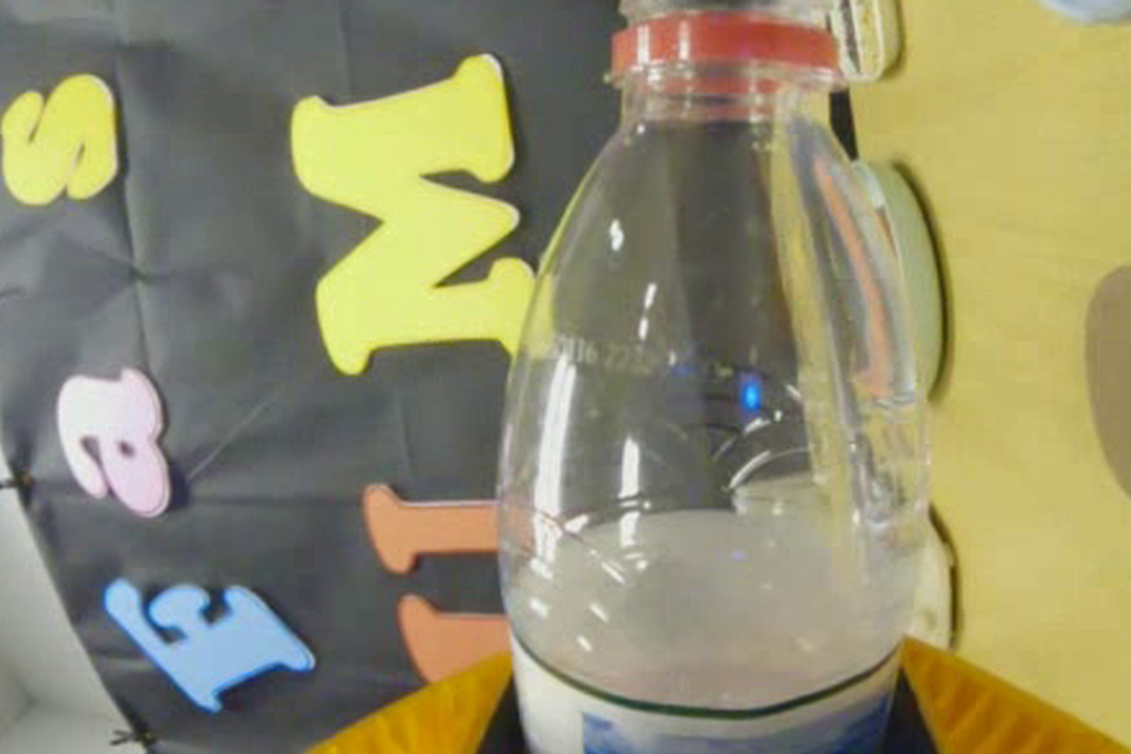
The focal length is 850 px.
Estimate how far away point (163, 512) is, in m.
1.067
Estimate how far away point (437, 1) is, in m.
0.862
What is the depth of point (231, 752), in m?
1.139
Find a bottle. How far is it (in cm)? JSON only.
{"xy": [719, 429], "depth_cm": 9.2}
